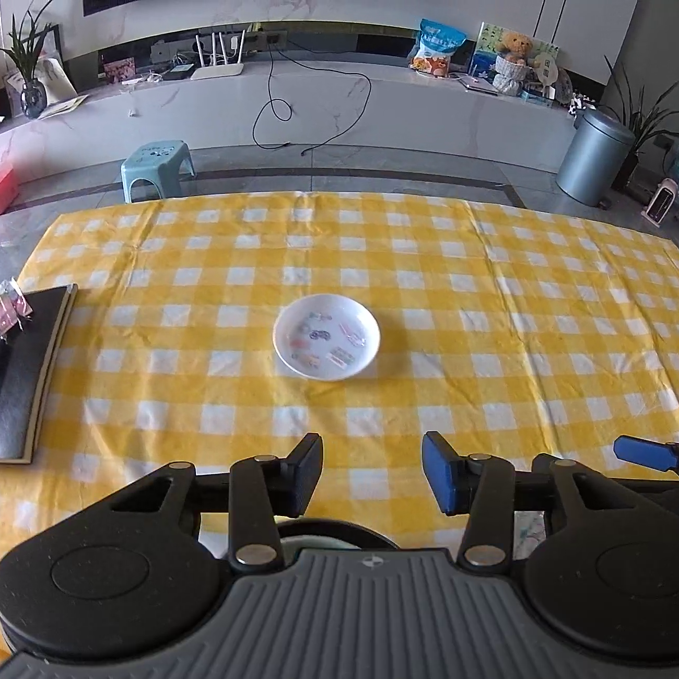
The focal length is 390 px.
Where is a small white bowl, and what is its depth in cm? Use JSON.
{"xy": [327, 338], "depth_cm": 36.4}
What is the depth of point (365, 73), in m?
1.19
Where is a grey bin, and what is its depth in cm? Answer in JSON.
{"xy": [597, 152], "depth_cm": 123.8}
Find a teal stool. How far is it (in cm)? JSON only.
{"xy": [156, 163], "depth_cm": 96.9}
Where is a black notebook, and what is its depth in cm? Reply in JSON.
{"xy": [43, 333], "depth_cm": 29.8}
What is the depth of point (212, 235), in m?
0.43
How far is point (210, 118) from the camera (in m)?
1.19
